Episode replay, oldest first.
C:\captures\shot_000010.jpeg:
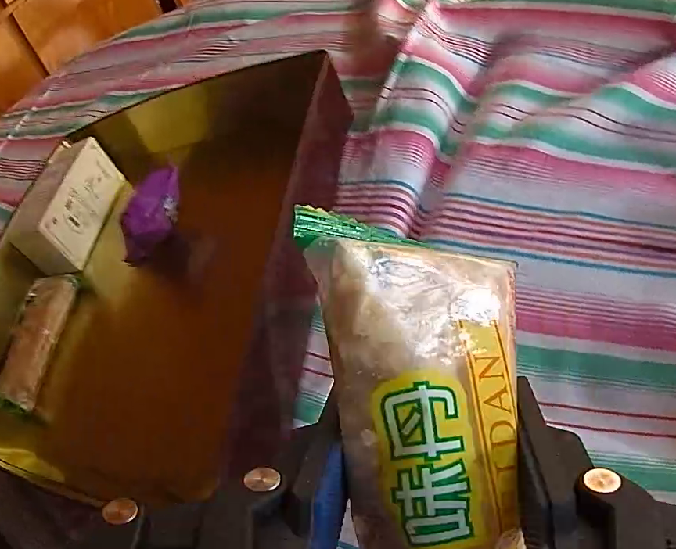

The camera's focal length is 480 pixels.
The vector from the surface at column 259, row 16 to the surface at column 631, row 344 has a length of twenty inches.
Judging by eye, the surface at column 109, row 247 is thirteen inches from the camera.
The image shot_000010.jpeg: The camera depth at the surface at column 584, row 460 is three inches.
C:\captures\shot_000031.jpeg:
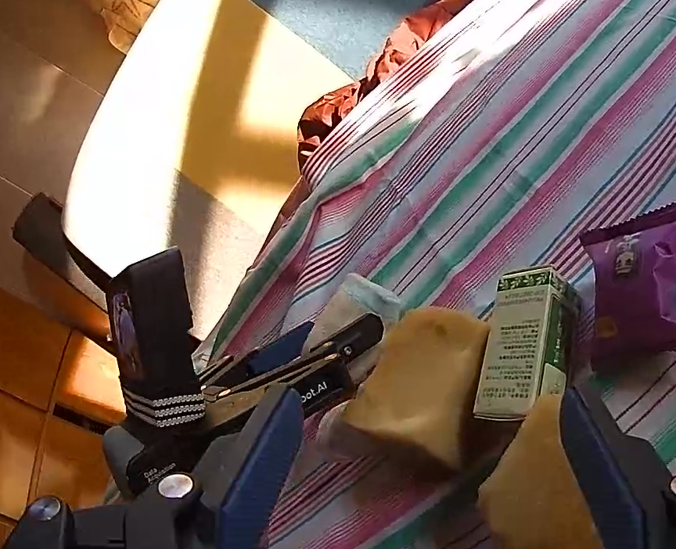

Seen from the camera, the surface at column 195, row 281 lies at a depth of forty-five inches.
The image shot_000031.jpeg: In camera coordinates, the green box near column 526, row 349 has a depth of eight inches.
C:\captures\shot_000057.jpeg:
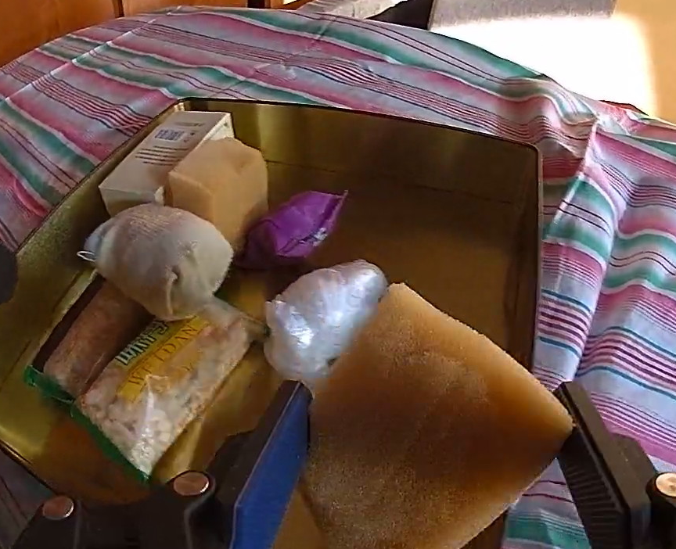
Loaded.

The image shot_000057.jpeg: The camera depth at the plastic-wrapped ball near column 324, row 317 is nine inches.
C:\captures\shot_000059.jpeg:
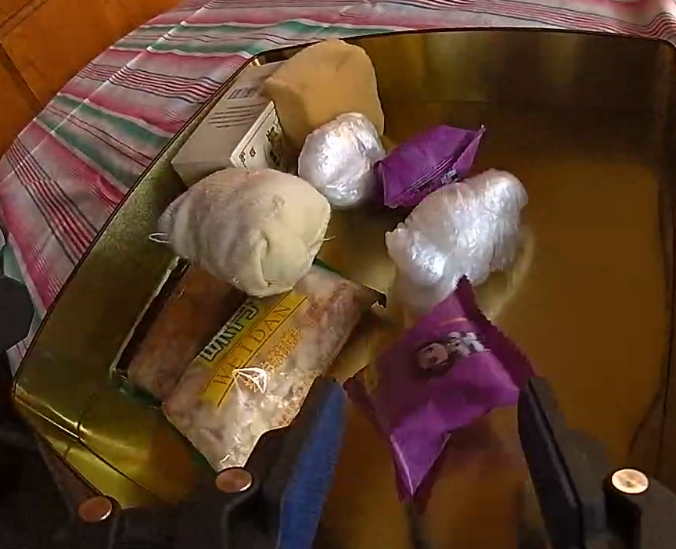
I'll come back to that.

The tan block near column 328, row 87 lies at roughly ten inches from the camera.
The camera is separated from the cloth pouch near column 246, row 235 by seven inches.
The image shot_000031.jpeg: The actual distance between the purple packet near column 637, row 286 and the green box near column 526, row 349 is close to two inches.
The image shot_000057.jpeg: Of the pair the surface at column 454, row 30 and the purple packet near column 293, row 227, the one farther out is the surface at column 454, row 30.
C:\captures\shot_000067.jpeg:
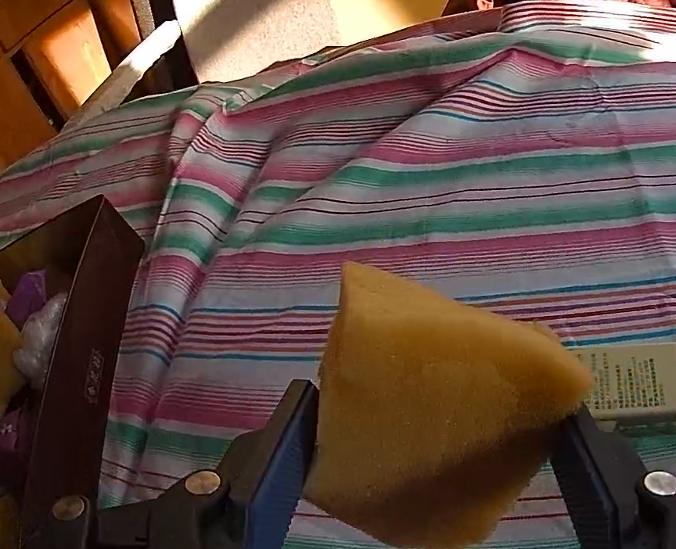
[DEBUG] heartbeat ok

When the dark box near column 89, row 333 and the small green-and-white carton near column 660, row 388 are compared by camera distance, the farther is the dark box.
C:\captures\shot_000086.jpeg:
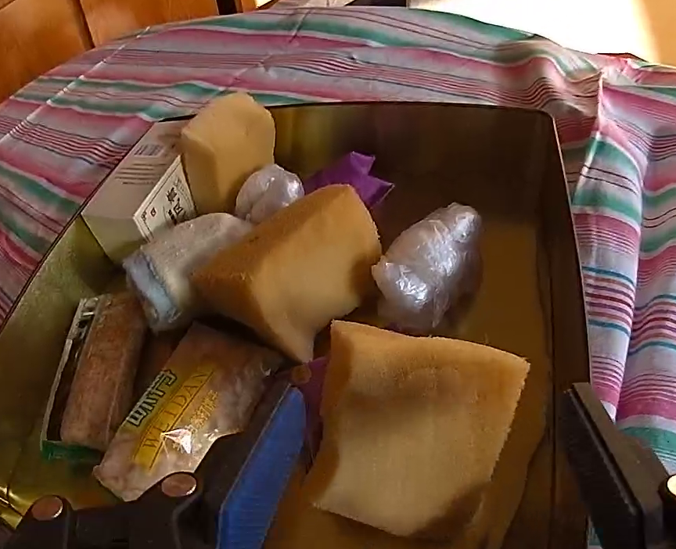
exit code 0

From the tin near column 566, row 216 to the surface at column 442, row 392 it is four inches.
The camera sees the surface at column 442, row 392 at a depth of six inches.
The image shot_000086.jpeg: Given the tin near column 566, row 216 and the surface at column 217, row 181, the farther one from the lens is the surface at column 217, row 181.
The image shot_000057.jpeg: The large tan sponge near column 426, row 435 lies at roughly four inches from the camera.
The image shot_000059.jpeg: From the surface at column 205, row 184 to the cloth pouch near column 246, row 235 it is two inches.
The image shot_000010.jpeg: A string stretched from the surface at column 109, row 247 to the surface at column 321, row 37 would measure ten inches.
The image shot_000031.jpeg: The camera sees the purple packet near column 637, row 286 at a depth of six inches.
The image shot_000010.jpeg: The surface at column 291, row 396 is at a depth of eight inches.
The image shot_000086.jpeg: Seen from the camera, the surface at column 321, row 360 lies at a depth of nine inches.
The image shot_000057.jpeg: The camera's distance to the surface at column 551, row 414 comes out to four inches.
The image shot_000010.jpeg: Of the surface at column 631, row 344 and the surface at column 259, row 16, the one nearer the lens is the surface at column 631, row 344.
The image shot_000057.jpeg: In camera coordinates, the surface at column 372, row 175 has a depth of fourteen inches.
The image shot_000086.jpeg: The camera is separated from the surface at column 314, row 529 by seven inches.
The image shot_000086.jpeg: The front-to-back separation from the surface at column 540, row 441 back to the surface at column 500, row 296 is two inches.
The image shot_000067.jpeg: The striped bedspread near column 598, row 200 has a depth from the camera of ten inches.
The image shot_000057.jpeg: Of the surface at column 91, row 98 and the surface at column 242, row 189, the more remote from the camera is the surface at column 91, row 98.
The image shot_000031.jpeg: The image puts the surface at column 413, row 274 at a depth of thirteen inches.
